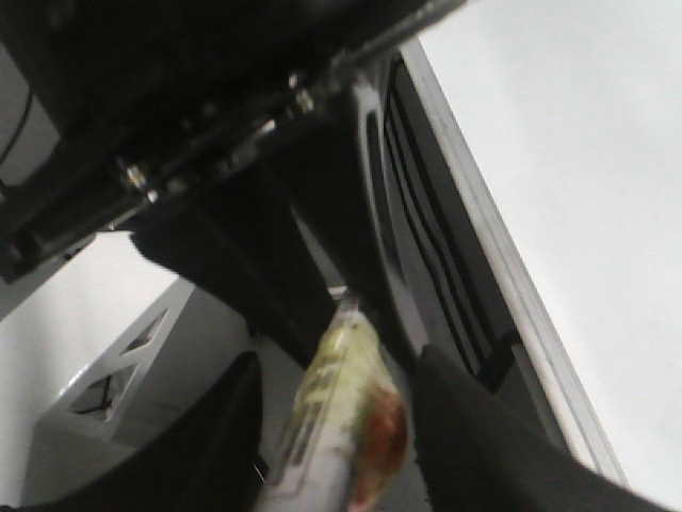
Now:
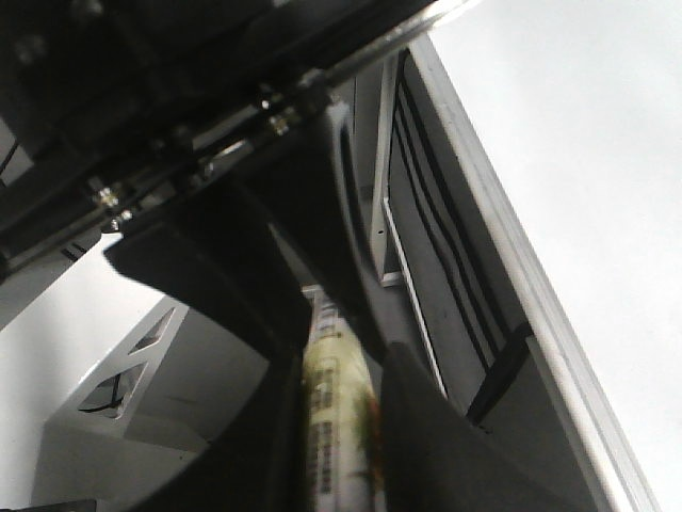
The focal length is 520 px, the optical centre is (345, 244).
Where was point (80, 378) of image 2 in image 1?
[72, 378]
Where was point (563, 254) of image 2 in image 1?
[549, 264]
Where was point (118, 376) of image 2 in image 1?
[109, 377]
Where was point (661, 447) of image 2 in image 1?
[640, 448]
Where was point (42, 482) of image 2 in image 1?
[30, 482]
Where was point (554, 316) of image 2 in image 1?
[541, 323]
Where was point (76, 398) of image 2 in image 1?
[67, 398]
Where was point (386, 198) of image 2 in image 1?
hidden
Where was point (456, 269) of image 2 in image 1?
[444, 278]
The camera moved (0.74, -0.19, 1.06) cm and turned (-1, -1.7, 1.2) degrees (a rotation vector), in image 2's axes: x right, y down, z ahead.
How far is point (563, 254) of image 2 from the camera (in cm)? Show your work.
Match in image 1: (549, 264)
Lens distortion: small
Corrected for the turn = (549, 264) rotated by (1, 1.7, -1.2) degrees = (567, 251)
Parallax in x = 567 - 563 = 4 px, too small to triangulate
Estimated depth ≈ 30.4 cm
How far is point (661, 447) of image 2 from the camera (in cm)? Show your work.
Match in image 1: (640, 448)
Lens distortion: small
Corrected for the turn = (640, 448) rotated by (1, 1.7, -1.2) degrees = (663, 435)
Parallax in y = 435 - 447 = -12 px
Pixels from centre = 435 - 244 = 191 px
Depth = (focal length × move down - pixels from centre × move ahead) / parallax = (520 × (-0.19) - 191 × 1.06) / (-12) = (-98.8 - 202.46) / (-12) = -301.26 / (-12) = 25.1 cm
